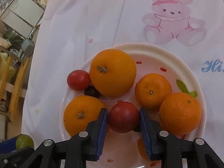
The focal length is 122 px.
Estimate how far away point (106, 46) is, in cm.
20.0
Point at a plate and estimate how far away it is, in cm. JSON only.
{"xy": [179, 60], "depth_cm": 13.7}
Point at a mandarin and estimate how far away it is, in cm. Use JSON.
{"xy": [180, 113], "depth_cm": 9.8}
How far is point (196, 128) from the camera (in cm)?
10.5
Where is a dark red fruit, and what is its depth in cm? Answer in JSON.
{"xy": [123, 117], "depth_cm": 11.0}
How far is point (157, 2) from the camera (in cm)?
19.9
